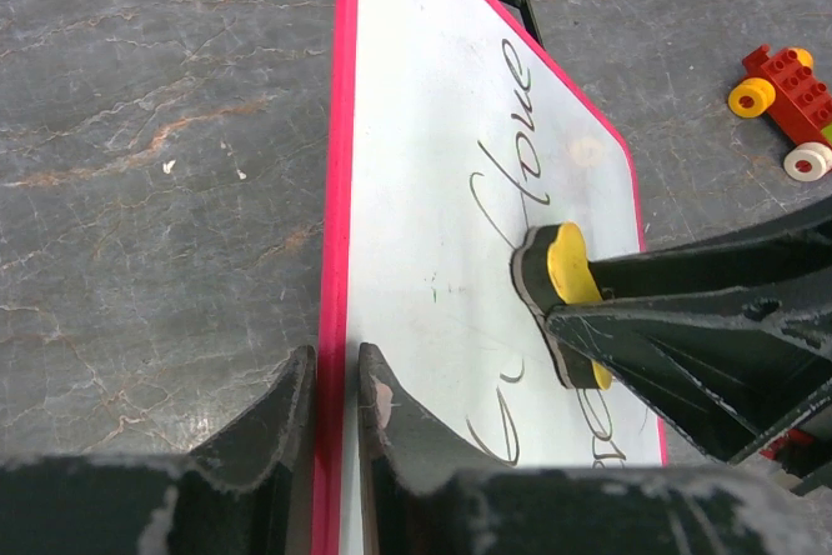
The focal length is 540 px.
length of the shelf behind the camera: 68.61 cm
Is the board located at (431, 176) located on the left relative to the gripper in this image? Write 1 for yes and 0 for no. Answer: 0
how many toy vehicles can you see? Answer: just one
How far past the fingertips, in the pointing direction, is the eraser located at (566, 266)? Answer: Around 0.067 m to go.
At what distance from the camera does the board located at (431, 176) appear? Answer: Its depth is about 0.189 m.
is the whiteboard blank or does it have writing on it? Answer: it has some dark handwriting on it.
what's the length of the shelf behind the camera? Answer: 68.61 cm
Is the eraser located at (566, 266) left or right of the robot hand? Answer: Right for the eraser located at (566, 266).
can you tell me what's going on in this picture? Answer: one gripper holds the pink edge of a whiteboard while another dark gripper holds a black and yellow eraser against the writing, with a red toy vehicle off to the side on a grey marbled surface.
